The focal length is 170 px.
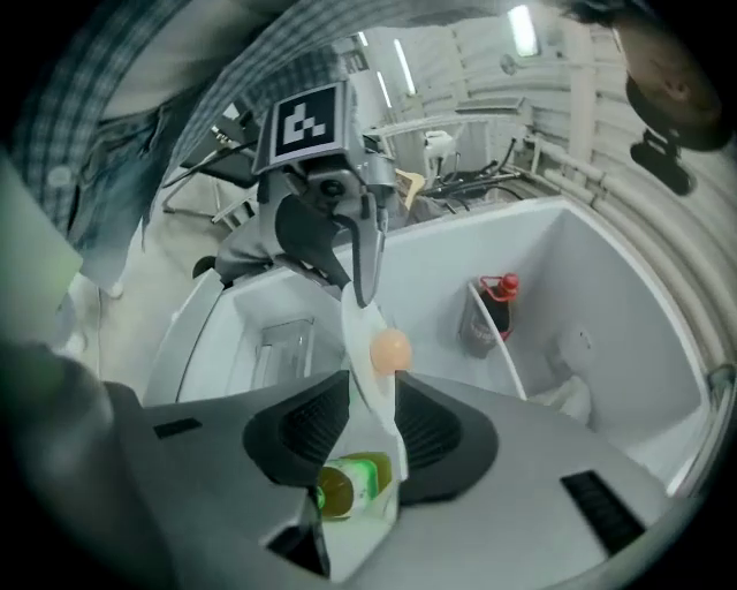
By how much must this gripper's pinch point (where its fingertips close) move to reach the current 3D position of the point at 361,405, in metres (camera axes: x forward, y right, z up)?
(0.391, -0.018, -0.307)

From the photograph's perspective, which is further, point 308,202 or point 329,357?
point 329,357

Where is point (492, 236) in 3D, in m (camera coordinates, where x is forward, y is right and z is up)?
(0.267, 0.220, 0.098)

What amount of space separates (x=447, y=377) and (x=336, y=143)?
58.9cm

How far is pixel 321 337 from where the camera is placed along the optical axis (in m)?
0.434

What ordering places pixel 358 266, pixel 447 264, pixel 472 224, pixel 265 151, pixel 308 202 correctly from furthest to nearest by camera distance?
pixel 447 264 → pixel 472 224 → pixel 358 266 → pixel 308 202 → pixel 265 151

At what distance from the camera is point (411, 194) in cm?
56.8

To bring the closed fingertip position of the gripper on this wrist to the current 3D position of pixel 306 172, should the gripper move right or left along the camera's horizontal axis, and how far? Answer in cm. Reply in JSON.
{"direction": "left", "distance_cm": 3.3}

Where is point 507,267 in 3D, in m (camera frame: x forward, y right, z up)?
(0.324, 0.304, 0.052)

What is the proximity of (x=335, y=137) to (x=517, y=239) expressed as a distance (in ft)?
1.187

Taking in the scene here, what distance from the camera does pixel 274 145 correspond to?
0.084m

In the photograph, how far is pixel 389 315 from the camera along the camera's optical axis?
1.355 ft

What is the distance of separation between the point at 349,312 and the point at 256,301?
307 millimetres

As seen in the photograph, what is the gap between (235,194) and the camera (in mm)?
966

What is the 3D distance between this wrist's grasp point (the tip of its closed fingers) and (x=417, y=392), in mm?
40

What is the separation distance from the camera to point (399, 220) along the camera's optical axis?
52.8 cm

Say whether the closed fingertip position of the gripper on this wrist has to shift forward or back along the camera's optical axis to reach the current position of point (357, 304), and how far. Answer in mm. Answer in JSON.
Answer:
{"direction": "forward", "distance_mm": 59}

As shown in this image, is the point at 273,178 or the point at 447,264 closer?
the point at 273,178

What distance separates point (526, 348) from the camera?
404 millimetres

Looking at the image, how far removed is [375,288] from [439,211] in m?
0.547

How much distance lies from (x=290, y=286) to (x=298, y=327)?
98 mm

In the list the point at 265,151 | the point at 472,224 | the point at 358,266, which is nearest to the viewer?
the point at 265,151

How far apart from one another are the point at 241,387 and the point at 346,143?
443 mm

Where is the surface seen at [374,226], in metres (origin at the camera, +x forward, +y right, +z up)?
(0.142, 0.005, 0.055)

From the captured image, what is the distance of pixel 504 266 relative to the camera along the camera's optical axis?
0.322m

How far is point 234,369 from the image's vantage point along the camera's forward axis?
29.6cm
